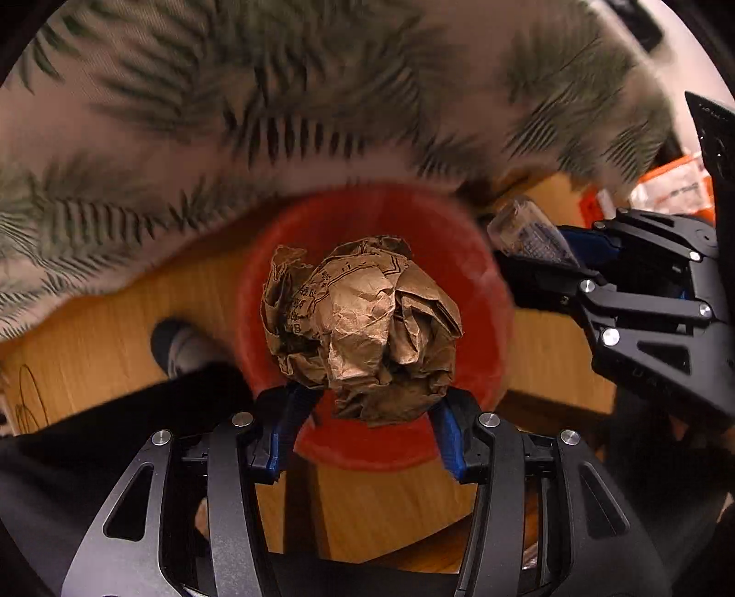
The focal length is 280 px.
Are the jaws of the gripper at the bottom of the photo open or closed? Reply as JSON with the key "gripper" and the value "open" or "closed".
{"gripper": "open"}
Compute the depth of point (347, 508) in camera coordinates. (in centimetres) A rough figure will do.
Roughly 52 cm
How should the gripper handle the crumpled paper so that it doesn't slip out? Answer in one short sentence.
Squeeze it gently but firmly from both sides, since it can compress.
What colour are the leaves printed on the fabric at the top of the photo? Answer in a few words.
Dark green
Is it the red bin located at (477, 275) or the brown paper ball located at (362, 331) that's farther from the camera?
The red bin
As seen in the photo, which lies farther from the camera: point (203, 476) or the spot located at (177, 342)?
The spot located at (177, 342)
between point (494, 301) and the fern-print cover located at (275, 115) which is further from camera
Point (494, 301)
